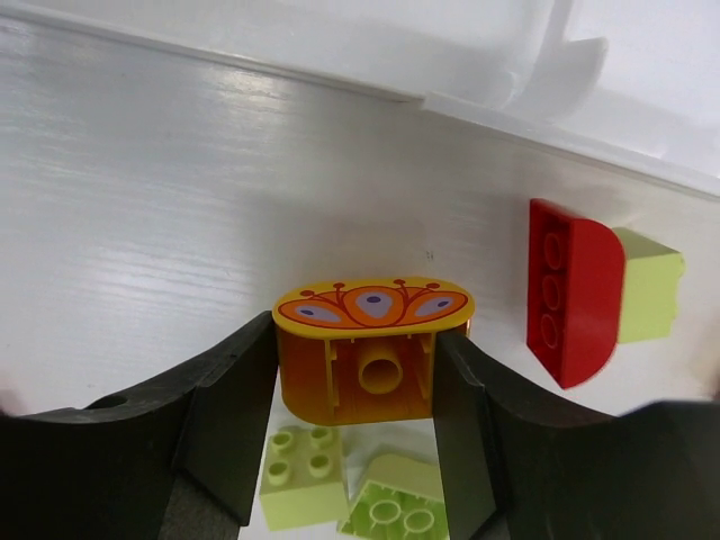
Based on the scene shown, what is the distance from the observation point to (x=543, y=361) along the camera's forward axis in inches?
6.62

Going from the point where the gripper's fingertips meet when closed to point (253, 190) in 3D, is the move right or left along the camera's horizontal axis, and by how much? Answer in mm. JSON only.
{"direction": "left", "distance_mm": 34}

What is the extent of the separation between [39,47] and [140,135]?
0.035 meters

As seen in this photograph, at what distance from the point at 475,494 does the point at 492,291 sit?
10.3 cm

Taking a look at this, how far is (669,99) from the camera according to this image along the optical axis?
0.502ft

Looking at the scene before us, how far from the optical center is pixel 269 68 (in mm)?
136

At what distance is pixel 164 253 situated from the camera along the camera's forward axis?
15.6cm

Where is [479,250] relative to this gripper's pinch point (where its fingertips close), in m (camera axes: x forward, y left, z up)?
(0.018, -0.047, 0.025)

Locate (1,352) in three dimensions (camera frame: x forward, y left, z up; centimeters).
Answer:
(16.3, 13.7, -3.2)

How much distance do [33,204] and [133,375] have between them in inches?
2.81

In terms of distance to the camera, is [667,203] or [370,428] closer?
[667,203]

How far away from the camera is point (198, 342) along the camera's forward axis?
0.555 ft

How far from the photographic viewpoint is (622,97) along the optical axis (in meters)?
0.151

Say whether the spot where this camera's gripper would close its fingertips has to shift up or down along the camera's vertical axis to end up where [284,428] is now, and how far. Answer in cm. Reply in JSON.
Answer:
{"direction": "down", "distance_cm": 5.0}

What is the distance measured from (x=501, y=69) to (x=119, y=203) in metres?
0.134

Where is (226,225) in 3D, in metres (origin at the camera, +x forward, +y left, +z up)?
(0.154, 0.050, 0.014)

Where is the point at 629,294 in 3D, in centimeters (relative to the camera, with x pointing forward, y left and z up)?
(14.5, -8.6, -0.9)

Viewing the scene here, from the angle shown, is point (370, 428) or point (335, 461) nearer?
point (335, 461)

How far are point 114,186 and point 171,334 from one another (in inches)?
2.27

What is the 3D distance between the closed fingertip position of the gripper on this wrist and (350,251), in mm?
28

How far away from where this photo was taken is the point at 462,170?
0.511 ft

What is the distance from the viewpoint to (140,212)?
150 mm

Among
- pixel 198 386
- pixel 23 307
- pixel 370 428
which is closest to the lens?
pixel 198 386

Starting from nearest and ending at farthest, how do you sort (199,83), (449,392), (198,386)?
(198,386) → (449,392) → (199,83)

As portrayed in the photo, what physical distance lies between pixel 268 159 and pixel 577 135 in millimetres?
108

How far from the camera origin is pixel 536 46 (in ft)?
0.462

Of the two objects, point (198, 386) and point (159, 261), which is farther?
point (159, 261)
